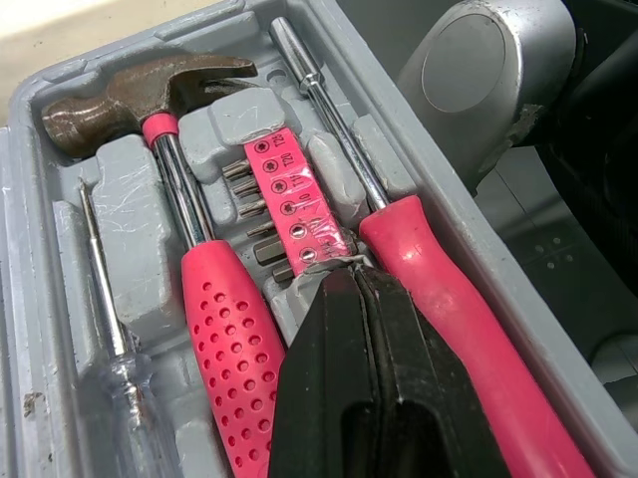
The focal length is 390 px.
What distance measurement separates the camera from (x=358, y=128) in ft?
0.366

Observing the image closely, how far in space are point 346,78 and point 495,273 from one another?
0.072 meters

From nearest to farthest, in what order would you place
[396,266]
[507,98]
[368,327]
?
[368,327] → [396,266] → [507,98]

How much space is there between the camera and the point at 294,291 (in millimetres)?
93

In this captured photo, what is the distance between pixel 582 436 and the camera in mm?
77

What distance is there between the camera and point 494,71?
21.4cm

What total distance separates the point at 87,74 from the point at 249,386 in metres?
0.112

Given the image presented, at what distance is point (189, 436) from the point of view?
0.095 m

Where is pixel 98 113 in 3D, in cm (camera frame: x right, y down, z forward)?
(-7.0, -3.9, 12.1)

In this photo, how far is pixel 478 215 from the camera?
0.315ft

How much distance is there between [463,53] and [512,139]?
0.061m

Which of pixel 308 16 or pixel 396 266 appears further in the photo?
pixel 308 16

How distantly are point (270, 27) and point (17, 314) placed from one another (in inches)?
4.50

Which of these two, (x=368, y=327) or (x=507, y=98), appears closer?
(x=368, y=327)

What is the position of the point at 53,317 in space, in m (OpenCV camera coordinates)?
(-0.065, 0.019, 0.094)

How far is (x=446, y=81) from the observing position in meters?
0.239

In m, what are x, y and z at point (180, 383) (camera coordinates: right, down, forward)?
(-0.036, 0.038, 0.100)

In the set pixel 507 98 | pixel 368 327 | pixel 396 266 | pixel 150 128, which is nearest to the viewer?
pixel 368 327

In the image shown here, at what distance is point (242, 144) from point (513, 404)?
9.4 centimetres

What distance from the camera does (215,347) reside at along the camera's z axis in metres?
0.090

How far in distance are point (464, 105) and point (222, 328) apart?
0.205 metres

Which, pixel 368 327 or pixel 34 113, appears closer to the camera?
pixel 368 327

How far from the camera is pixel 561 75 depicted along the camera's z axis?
21.7 cm
